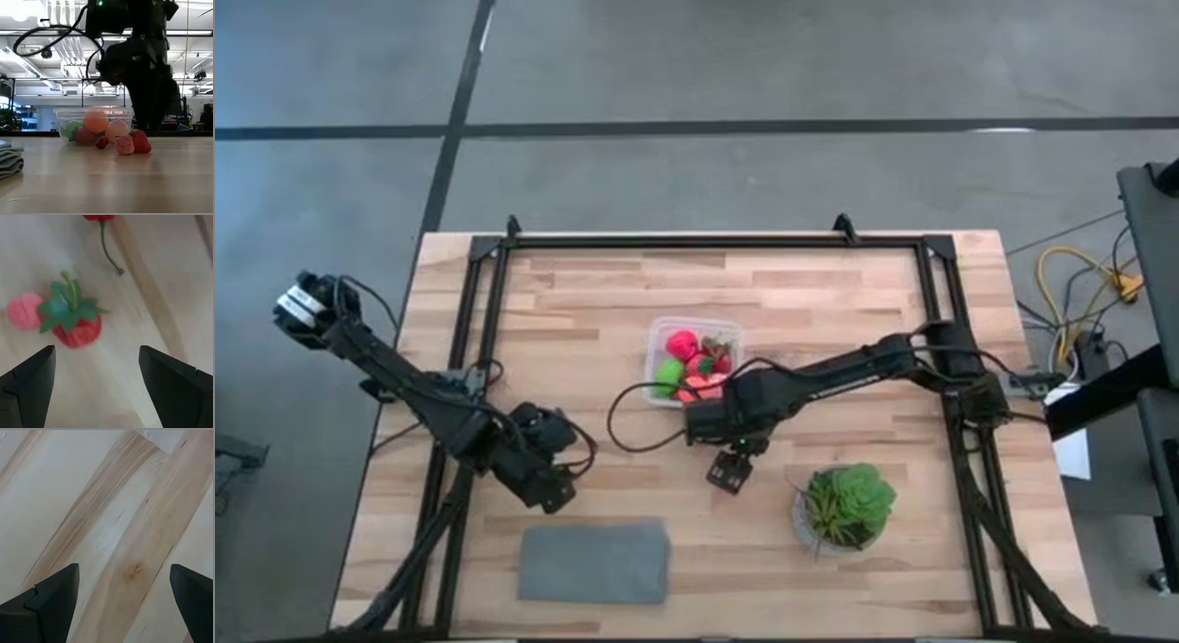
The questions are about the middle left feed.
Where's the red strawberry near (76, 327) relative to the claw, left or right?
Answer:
Left
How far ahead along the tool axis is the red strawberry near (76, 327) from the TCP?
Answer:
0.006 metres
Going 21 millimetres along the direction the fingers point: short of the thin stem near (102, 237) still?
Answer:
Yes
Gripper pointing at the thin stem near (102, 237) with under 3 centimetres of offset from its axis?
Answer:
No
